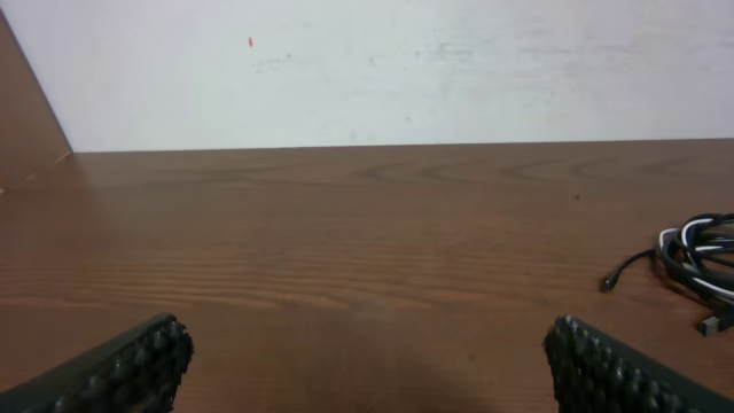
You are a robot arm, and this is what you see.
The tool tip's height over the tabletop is 166 mm.
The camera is 245 mm above the tabletop.
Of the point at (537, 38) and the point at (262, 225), the point at (262, 225) is lower.
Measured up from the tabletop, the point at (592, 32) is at 160 mm.
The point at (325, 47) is 154 mm above the tabletop.
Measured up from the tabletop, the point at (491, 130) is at 22 mm.
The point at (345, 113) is 56 mm above the tabletop.
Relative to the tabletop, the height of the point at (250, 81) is 110 mm.
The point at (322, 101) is 76 mm above the tabletop.
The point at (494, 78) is 102 mm above the tabletop.
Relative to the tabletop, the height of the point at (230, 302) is 0 mm.
